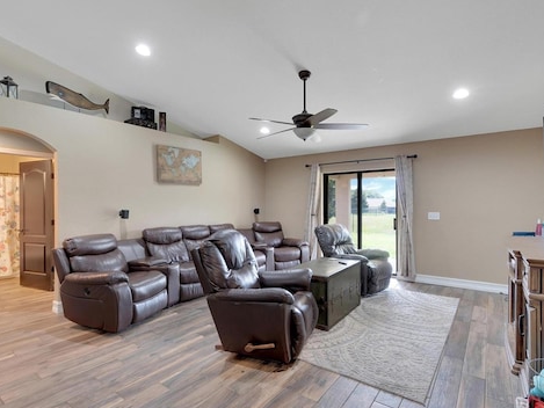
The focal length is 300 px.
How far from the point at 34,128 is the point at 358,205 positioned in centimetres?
541

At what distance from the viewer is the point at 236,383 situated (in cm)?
227

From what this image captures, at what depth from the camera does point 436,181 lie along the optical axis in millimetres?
5105

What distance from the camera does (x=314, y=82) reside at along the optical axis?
367 centimetres

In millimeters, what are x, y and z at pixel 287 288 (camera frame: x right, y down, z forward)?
(151, 829, 2923)

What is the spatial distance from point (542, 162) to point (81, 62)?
6.64 metres

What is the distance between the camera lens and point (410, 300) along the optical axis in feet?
13.6

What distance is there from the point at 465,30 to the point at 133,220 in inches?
190

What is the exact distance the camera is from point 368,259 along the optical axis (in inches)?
185

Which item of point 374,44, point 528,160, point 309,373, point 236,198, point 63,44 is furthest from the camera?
point 236,198

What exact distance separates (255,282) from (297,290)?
1.38 ft

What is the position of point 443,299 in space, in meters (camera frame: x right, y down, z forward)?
(2.44, 1.35, 4.18)

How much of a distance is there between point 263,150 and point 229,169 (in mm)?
942

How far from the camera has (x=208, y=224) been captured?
233 inches

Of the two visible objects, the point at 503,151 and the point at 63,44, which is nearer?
the point at 63,44

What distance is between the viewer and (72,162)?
13.1 feet

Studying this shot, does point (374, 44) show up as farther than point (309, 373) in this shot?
Yes

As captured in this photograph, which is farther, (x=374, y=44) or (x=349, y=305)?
(x=349, y=305)

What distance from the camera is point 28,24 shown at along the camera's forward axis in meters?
3.36

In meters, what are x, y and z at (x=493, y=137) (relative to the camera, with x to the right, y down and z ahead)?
(3.50, -1.05, 4.62)

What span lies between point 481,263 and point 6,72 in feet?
24.0

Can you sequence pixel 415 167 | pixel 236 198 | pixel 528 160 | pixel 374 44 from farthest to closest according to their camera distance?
pixel 236 198, pixel 415 167, pixel 528 160, pixel 374 44

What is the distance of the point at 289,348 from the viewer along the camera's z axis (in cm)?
244
